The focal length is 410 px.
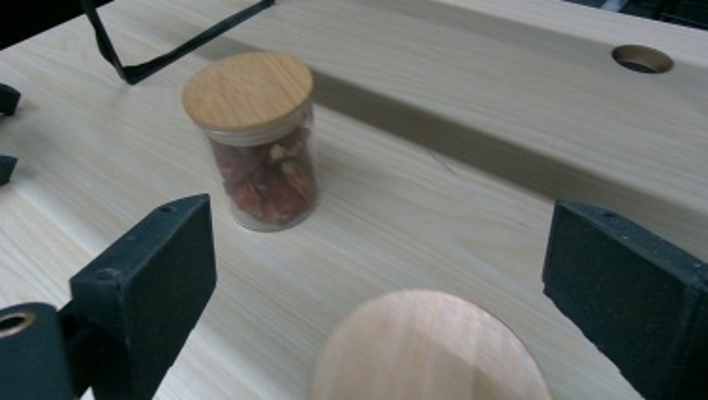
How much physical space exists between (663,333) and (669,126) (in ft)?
1.062

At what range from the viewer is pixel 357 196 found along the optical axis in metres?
0.274

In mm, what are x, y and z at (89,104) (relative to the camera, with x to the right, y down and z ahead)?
(-232, -84, 347)

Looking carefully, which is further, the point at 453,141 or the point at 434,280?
the point at 453,141

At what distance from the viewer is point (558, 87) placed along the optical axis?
1.140 ft

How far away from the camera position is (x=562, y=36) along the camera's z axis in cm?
40.2

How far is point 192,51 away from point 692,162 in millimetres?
429

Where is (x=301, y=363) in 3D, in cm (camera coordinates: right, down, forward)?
(-2.6, 8.1, 20.4)

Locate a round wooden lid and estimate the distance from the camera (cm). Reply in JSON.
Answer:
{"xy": [430, 363], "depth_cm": 11.9}

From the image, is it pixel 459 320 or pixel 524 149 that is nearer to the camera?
pixel 459 320

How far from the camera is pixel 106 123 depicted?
12.98 inches

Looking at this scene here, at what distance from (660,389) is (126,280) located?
0.270 ft

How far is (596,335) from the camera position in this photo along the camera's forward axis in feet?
0.256

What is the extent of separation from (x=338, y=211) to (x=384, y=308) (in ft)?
0.457

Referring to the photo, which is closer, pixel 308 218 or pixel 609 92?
pixel 308 218

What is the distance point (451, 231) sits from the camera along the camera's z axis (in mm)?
254

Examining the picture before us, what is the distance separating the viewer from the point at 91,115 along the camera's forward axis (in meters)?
0.336

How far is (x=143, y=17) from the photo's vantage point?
44.9cm
